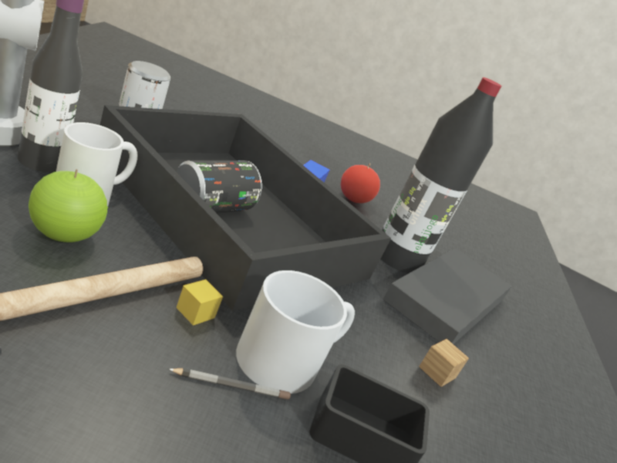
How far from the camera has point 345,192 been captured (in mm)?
1082

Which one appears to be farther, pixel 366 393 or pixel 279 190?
pixel 279 190

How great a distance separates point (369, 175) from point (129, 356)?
606 mm

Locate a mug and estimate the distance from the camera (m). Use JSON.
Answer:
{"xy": [286, 340], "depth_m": 0.581}

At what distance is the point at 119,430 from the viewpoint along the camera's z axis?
1.655 ft

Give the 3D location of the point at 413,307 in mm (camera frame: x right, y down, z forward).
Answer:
(145, 105, 819)

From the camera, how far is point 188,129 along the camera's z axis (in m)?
0.98

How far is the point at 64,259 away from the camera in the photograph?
2.174ft

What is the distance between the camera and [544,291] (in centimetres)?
108.4

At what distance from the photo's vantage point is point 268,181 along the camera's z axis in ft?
3.29

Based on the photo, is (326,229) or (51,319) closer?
(51,319)

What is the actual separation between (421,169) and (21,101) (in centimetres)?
63.9

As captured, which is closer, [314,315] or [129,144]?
[314,315]

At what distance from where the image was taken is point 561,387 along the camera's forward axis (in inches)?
32.47

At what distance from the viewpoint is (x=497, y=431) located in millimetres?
692

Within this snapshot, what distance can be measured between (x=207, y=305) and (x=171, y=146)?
0.41 metres

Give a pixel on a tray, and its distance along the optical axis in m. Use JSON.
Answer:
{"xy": [373, 412], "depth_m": 0.631}

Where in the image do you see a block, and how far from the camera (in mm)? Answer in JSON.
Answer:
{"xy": [443, 362], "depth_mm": 716}

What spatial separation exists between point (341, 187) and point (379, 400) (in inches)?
21.14

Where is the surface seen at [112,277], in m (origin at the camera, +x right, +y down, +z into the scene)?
(-0.208, 0.049, 0.627)
